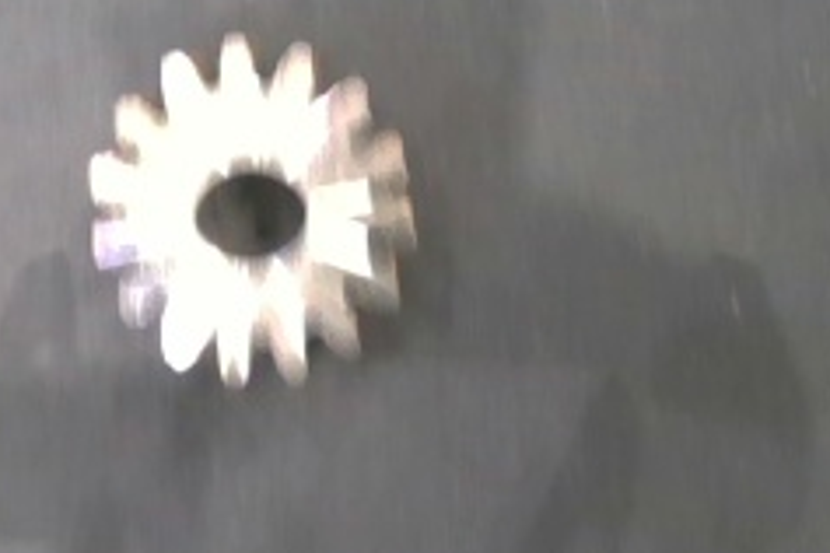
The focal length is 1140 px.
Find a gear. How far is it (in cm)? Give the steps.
Pixel: (257, 218)
Edges: (101, 218), (408, 202)
Size in the image = √((408 − 101)² + (218 − 202)²) = 307 px
Physical size ≈ 4.0 cm
Depth = focal length × physical size ÷ size in the image = 1140 × 4.0 ÷ 307 = 14.9 cm
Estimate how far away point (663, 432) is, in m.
0.18
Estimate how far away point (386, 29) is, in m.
0.16
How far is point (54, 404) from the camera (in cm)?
18.1
